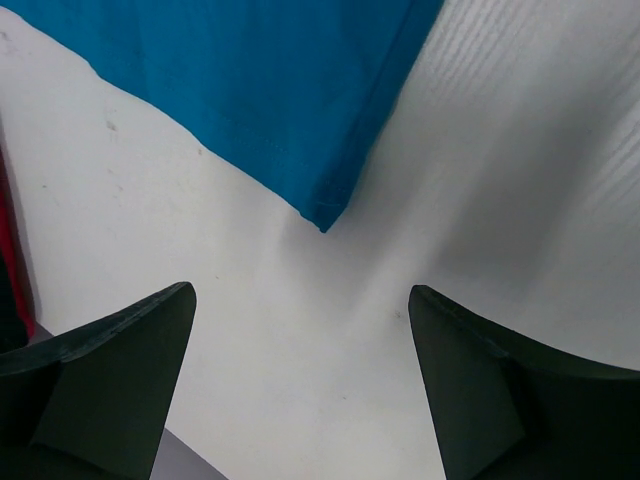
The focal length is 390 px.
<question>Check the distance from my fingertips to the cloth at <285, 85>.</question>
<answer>8.0 centimetres.</answer>
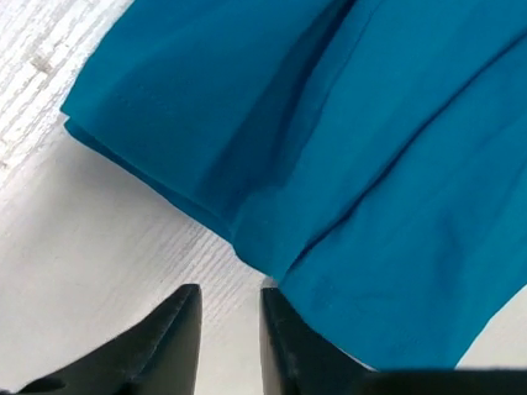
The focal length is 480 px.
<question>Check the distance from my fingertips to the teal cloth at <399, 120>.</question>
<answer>9.8 centimetres.</answer>
